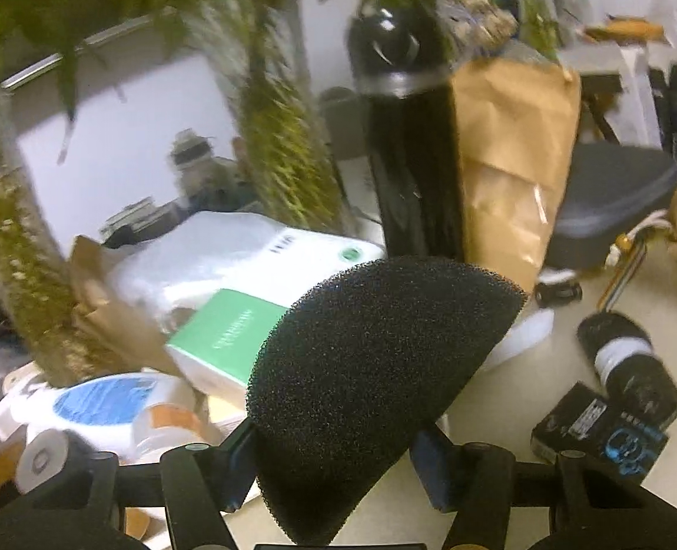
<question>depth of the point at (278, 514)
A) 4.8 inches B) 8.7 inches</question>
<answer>A</answer>
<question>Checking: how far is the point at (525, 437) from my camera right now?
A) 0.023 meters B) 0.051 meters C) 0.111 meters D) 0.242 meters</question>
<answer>D</answer>
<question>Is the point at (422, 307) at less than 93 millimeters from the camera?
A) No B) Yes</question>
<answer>A</answer>
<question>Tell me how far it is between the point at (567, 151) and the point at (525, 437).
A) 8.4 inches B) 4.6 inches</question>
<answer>A</answer>
